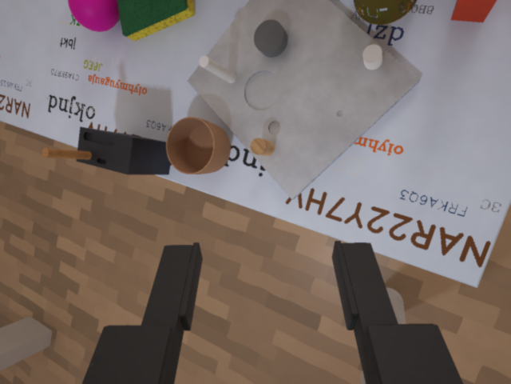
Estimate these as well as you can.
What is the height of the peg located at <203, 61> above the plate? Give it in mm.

66

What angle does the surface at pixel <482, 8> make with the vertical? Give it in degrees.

0

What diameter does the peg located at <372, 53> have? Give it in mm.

18

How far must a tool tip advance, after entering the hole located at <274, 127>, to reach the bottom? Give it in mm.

3

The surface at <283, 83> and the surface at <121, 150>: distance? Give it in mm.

213

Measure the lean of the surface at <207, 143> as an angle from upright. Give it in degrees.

90

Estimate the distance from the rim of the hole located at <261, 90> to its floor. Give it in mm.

4

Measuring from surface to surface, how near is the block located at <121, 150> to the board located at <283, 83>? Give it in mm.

79

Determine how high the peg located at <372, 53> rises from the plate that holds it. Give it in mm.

22

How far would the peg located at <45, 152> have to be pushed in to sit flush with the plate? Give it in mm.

57

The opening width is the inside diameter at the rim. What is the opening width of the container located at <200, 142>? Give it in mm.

68

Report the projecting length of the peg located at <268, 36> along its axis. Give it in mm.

17

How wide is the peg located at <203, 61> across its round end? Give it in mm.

12

